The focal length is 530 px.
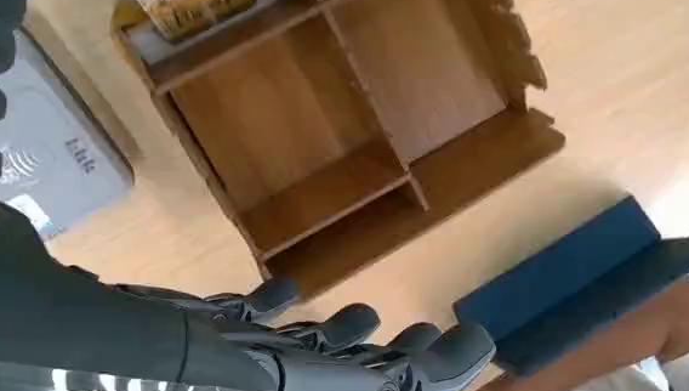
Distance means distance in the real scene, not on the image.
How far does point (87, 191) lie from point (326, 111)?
0.162 metres

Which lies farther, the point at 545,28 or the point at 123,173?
the point at 545,28

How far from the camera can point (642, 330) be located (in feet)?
2.084

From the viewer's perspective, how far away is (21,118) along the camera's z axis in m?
0.305

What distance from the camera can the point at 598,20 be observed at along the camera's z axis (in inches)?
18.57

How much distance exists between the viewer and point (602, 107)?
52.4cm

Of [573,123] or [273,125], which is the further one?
[573,123]

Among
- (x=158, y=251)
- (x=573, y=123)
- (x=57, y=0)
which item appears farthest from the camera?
(x=573, y=123)

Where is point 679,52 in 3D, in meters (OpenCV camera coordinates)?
(0.346, -0.147, 0.530)

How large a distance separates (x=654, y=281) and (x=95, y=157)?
48.9 cm

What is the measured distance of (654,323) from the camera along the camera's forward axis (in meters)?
0.629

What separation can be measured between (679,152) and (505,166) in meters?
0.407

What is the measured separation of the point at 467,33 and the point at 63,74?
26.2 cm

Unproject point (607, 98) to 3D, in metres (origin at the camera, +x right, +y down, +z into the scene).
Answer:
(0.264, -0.097, 0.521)

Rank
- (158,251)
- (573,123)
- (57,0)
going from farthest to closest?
1. (573,123)
2. (158,251)
3. (57,0)

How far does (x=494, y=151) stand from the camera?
0.344 metres

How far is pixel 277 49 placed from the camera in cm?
33.0

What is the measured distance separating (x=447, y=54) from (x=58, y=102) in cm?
24.7

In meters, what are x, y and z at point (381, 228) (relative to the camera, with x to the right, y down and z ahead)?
(0.023, 0.020, 0.323)

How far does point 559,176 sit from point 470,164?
0.825 ft

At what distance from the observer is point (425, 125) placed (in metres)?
0.363

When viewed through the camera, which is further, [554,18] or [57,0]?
[554,18]

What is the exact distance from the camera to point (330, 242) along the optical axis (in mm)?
329
